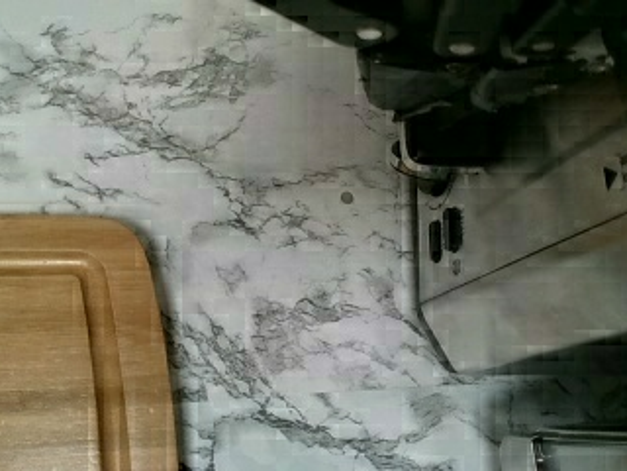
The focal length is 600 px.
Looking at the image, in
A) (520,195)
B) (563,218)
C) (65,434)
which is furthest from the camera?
(65,434)

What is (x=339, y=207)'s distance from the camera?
27.8 centimetres

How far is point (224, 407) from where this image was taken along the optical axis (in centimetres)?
24.4

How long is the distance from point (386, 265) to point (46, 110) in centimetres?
16.3

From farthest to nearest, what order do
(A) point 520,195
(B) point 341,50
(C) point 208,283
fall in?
(B) point 341,50
(C) point 208,283
(A) point 520,195

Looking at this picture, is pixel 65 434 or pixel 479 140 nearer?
pixel 479 140

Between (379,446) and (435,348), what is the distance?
48mm

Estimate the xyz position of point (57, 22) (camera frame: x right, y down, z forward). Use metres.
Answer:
(-0.115, -0.096, 0.275)

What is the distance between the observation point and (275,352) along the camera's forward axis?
0.834 feet

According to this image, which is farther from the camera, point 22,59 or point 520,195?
point 22,59

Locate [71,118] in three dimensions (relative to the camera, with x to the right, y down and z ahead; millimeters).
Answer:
(-105, -51, 264)

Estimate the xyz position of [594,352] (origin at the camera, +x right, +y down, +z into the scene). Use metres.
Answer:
(0.132, 0.055, 0.282)

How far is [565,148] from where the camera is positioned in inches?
6.12

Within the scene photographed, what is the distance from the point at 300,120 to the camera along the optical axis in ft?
0.937

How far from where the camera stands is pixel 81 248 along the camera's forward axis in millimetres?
235

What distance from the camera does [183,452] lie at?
0.775 feet

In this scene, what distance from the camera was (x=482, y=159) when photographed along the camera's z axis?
0.193 metres

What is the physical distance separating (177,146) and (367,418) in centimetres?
14.4

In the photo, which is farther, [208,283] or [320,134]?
[320,134]

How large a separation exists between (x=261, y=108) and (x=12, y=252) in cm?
12.2

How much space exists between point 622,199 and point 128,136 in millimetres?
203

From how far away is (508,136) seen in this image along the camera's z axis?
18.4 centimetres

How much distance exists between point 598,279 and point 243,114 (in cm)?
18.0
